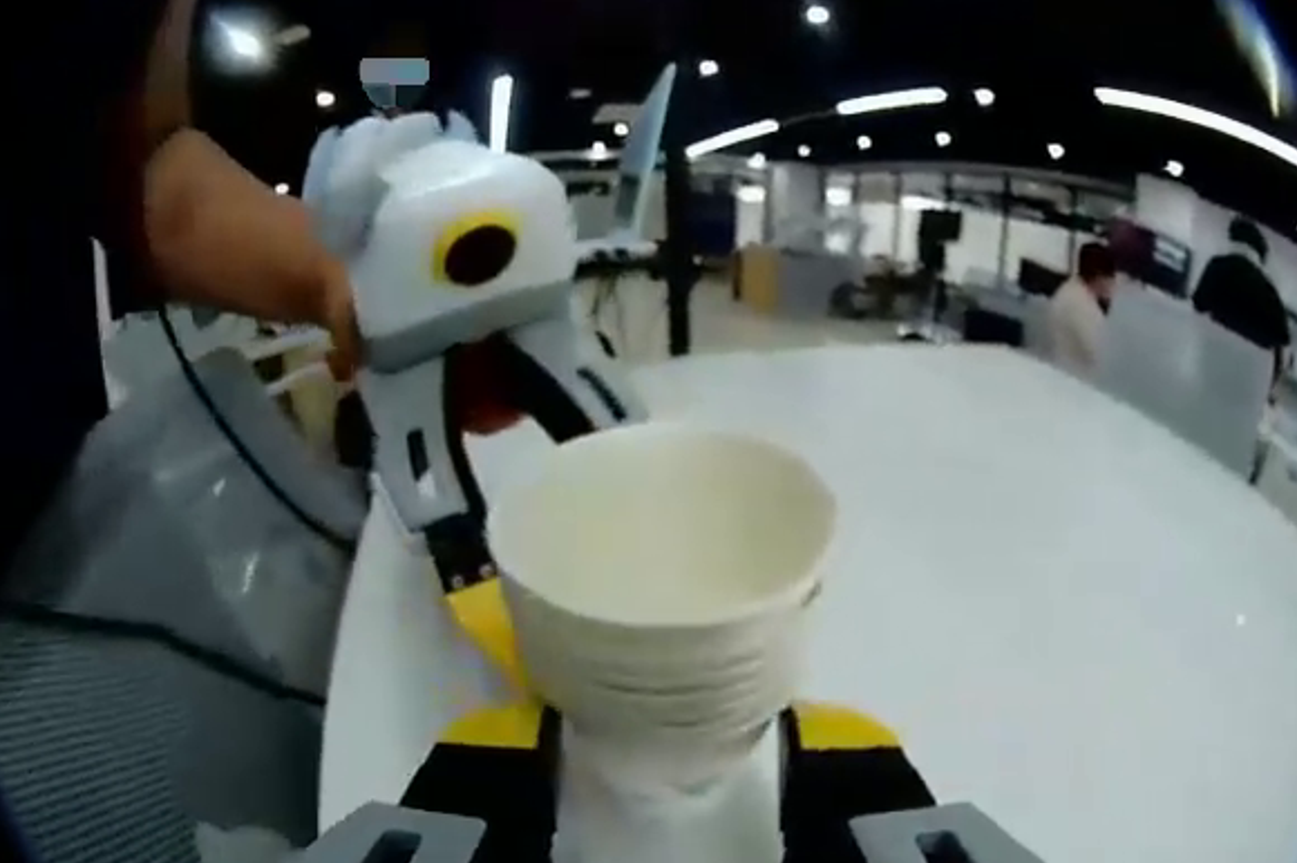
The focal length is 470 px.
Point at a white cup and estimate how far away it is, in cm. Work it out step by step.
Location: (716, 577)
Edges: (490, 546), (802, 619)
Size in pixels = sqrt((802 - 490)**2 + (619 - 546)**2) = 320 px
Physical size ~ 5.4 cm
Depth = focal length * physical size / size in pixels = 470 * 5.4 / 320 = 7.9 cm
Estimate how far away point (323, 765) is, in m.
0.134
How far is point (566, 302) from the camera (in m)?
0.162
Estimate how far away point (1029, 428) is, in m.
0.438
